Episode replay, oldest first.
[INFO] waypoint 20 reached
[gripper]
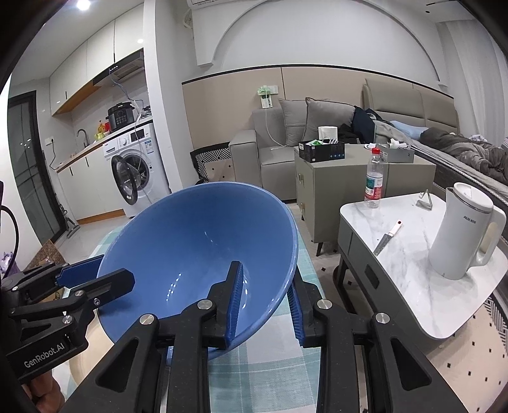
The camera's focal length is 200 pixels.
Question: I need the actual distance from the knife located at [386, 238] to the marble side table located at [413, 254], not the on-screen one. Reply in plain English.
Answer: I get 0.103 m.

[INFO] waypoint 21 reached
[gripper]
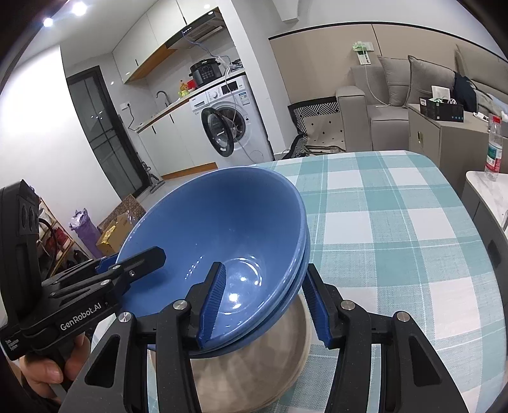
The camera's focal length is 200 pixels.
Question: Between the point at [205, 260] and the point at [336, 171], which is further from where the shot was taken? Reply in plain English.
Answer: That would be the point at [336, 171].

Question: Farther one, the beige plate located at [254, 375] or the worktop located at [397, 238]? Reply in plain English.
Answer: The worktop is further.

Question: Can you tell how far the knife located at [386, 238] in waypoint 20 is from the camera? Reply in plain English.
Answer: Maybe 0.504 m.

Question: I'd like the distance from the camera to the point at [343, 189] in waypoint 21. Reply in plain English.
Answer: The point at [343, 189] in waypoint 21 sits about 0.367 m away.

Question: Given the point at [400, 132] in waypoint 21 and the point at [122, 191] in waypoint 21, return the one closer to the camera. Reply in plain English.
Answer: It looks like the point at [400, 132] in waypoint 21 is nearer.

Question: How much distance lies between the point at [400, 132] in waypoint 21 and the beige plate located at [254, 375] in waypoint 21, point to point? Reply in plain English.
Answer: Best guess: 1.351 m.

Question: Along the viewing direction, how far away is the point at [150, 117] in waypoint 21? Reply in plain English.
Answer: I'd estimate 2.222 m.

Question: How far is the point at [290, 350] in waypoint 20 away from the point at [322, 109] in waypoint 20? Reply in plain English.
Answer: Best guess: 1.500 m.

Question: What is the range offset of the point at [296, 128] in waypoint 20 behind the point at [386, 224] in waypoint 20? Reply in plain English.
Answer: That's about 1.005 m.

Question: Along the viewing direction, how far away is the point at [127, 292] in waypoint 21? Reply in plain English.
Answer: Looks like 0.131 m.

